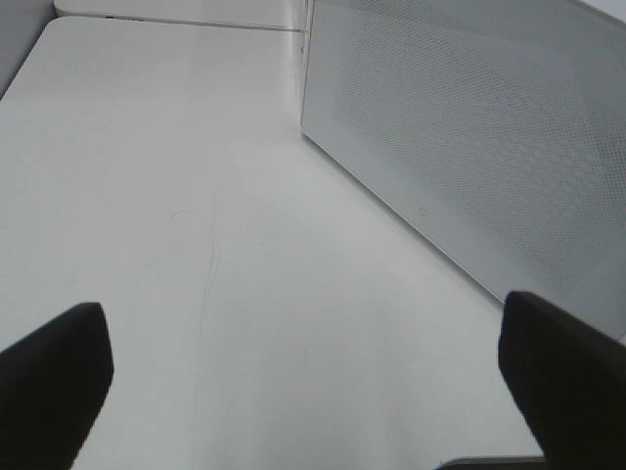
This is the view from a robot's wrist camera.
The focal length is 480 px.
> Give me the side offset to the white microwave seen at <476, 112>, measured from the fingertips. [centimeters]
right 12.6cm
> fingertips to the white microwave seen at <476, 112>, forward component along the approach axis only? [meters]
0.258m
